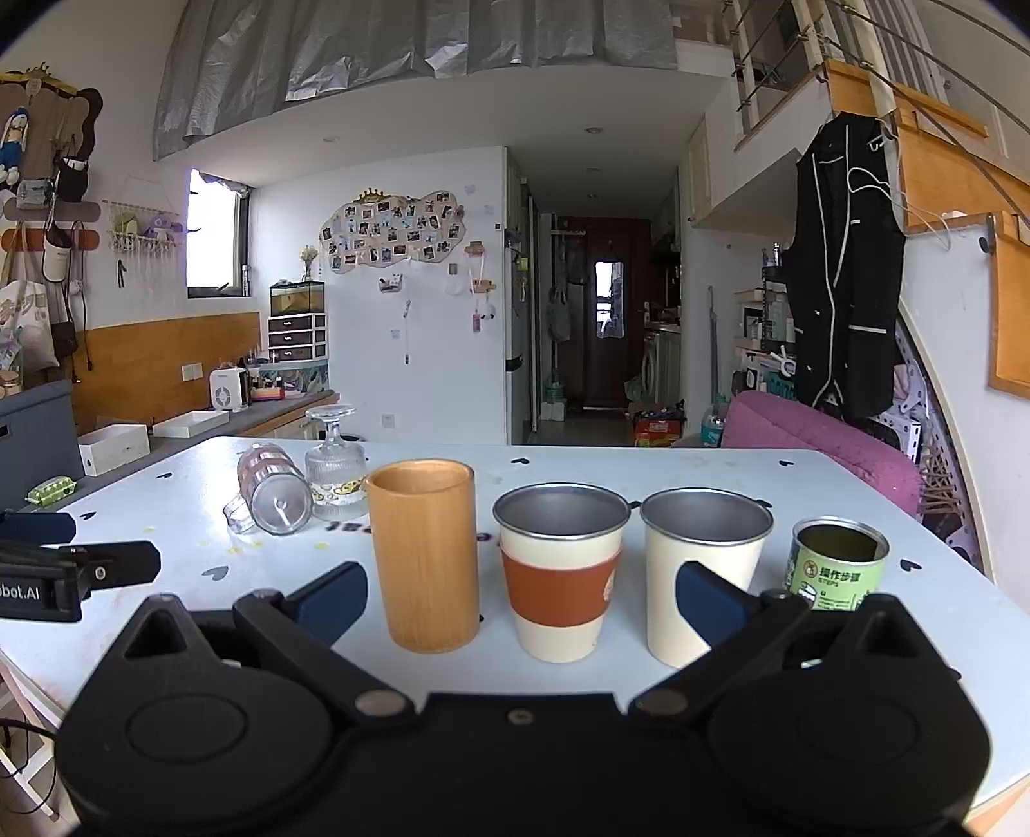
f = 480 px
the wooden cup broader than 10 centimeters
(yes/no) no
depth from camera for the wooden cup It's about 26.8 centimeters away.
